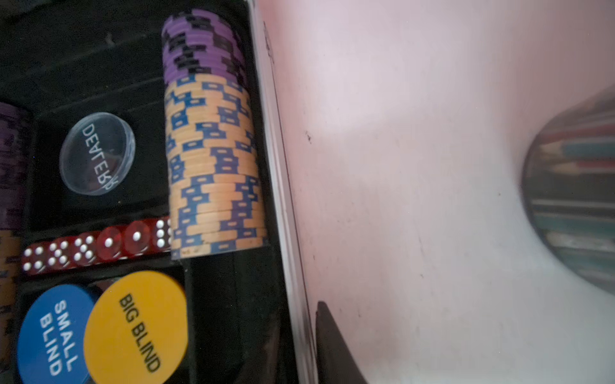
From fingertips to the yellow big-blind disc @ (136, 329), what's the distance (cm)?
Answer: 7.6 cm
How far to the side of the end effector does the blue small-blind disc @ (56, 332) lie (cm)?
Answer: left 12.3 cm
